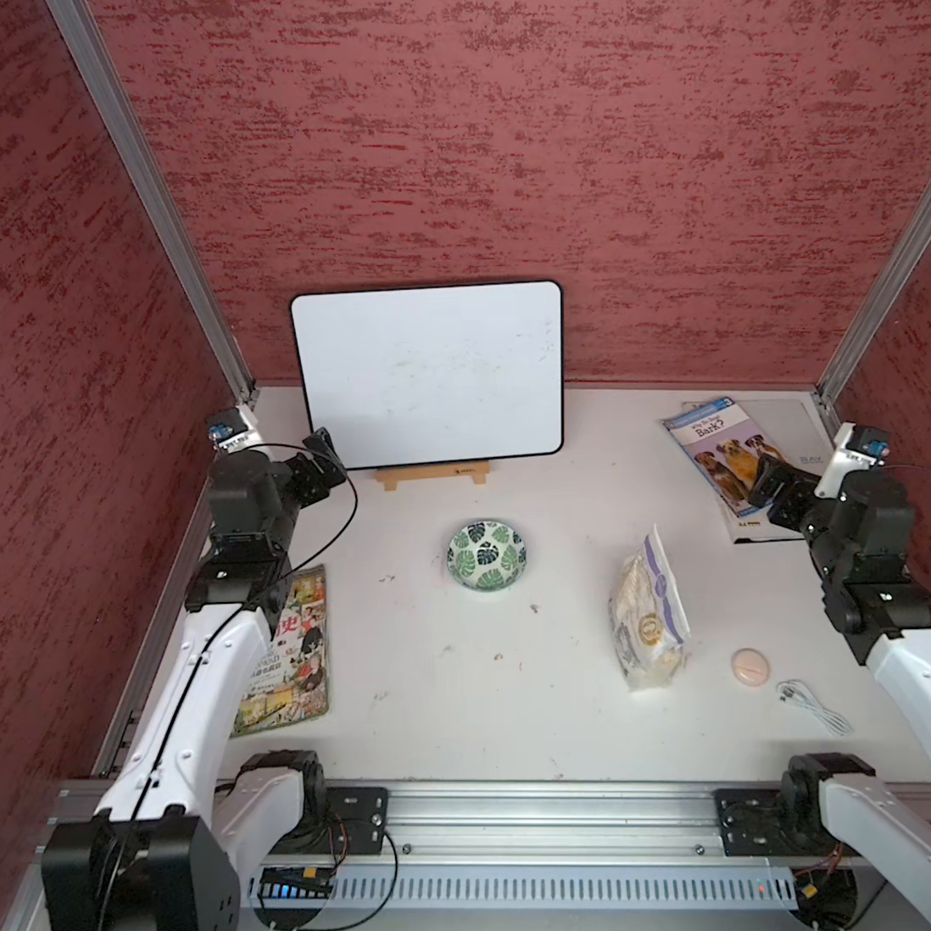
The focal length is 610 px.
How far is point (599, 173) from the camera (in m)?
0.929
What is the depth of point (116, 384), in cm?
87.4
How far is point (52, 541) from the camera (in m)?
0.753
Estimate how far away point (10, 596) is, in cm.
68.7
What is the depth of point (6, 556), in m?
0.681
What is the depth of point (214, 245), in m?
1.034
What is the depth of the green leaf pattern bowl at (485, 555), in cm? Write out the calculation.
Actual span ≈ 11.3 cm
Opposite edges: (485, 518), (485, 592)
Span in pixels = 592 - 518 = 74 px
Depth = focal length * actual span / span in pixels = 610 * 11.3 / 74 = 93.1 cm
